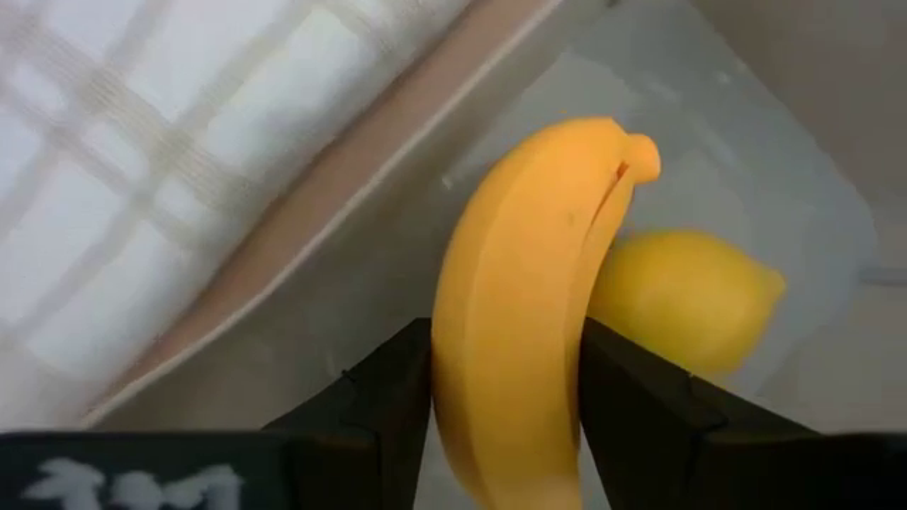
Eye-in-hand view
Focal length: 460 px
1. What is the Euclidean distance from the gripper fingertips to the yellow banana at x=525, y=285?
35 mm away.
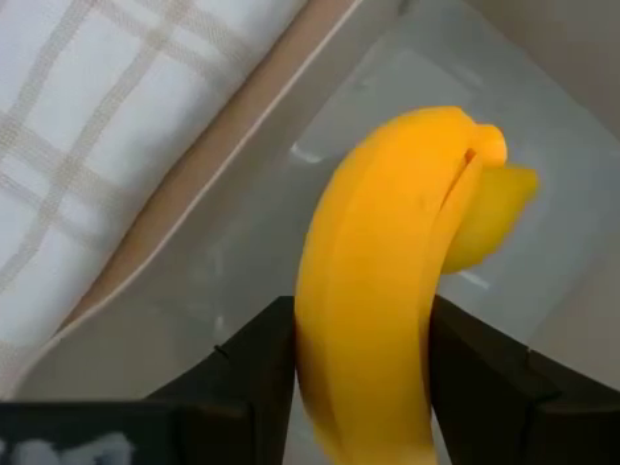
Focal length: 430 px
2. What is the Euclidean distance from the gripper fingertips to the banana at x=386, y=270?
32 mm away.
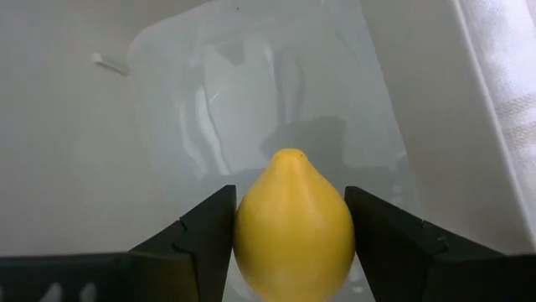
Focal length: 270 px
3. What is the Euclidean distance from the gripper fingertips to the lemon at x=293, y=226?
29 mm away.
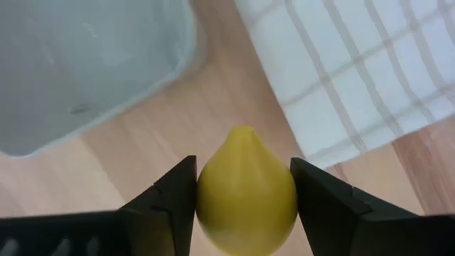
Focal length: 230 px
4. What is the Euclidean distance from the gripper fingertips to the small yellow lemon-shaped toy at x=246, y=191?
30 mm away.
